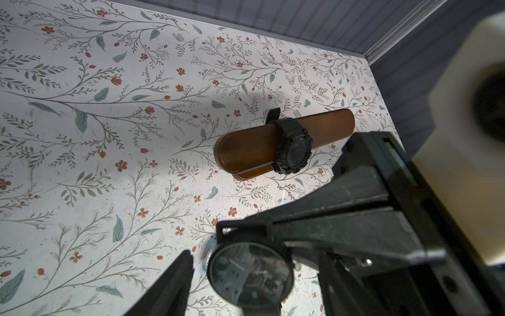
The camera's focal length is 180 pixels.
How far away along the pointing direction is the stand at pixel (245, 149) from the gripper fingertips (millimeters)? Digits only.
119
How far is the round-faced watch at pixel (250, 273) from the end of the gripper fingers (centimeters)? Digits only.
1.3
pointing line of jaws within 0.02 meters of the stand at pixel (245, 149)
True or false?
True.
